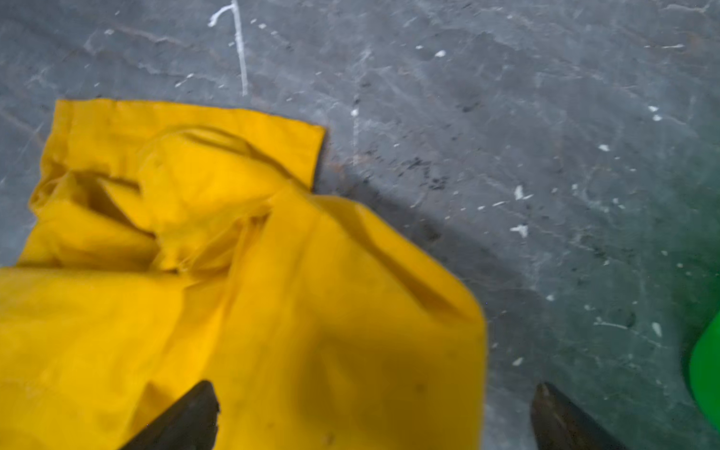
Is the spot at x=628, y=182 less than 30 centimetres out from the lens? Reply YES or NO.
YES
30 centimetres — is the spot at x=49, y=188 closer than that to the camera? Reply YES or NO.
YES
From the spot at x=671, y=344, how far is the spot at x=478, y=136?
A straight line from the spot at x=671, y=344 to the spot at x=478, y=136 would be 18.5 centimetres long.
If I'm looking through this camera, how far away is the spot at x=585, y=333?
The spot at x=585, y=333 lies at roughly 20.4 centimetres from the camera.
Need depth of the spot at x=511, y=205 from the camera.
In this image, the depth of the spot at x=511, y=205 is roughly 21.4 centimetres.
